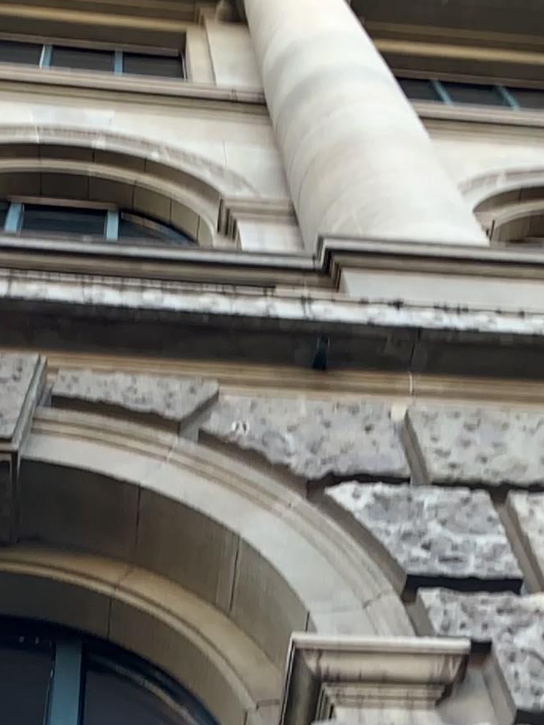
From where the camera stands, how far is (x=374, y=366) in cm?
460

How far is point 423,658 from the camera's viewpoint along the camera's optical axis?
10.4 feet

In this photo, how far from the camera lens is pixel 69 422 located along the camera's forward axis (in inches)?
162

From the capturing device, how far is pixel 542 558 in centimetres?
364

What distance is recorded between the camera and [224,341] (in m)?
4.55

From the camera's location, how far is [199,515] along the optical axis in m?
3.78

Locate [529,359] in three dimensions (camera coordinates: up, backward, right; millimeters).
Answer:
(7, -4679, 905)

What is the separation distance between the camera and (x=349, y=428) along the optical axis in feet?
13.8

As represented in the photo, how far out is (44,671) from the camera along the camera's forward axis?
3936 mm

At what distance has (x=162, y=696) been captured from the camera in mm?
3937
